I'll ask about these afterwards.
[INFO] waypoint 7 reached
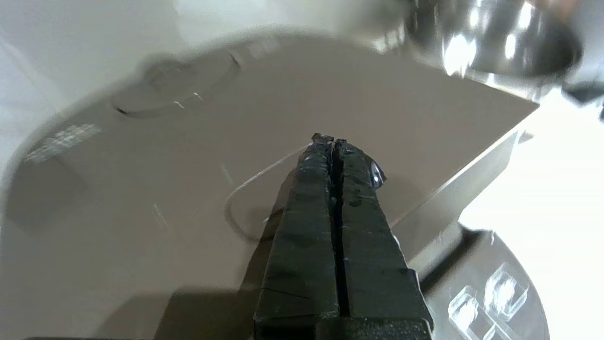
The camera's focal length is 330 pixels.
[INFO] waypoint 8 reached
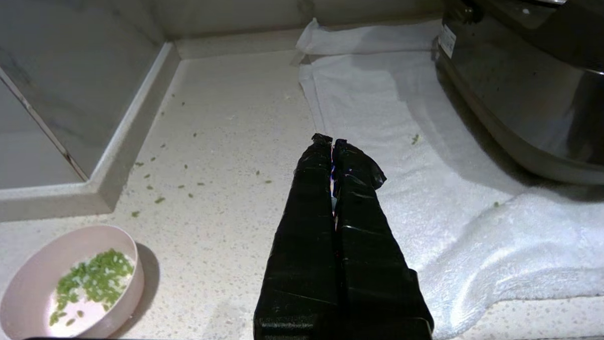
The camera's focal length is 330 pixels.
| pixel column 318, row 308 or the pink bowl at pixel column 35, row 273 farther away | pink bowl at pixel column 35, row 273 |
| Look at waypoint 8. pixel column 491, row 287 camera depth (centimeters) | 29.8 |
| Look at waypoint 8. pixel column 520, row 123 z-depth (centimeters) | 33.9 |
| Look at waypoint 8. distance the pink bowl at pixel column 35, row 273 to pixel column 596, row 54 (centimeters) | 53.2 |
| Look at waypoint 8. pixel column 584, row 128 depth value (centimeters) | 28.9 |
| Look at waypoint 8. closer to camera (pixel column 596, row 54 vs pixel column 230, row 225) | pixel column 596, row 54 |
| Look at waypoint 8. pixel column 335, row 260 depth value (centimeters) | 7.9 |
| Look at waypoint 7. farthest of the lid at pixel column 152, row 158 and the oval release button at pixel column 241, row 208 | lid |
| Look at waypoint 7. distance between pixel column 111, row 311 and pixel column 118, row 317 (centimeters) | 0.4 |
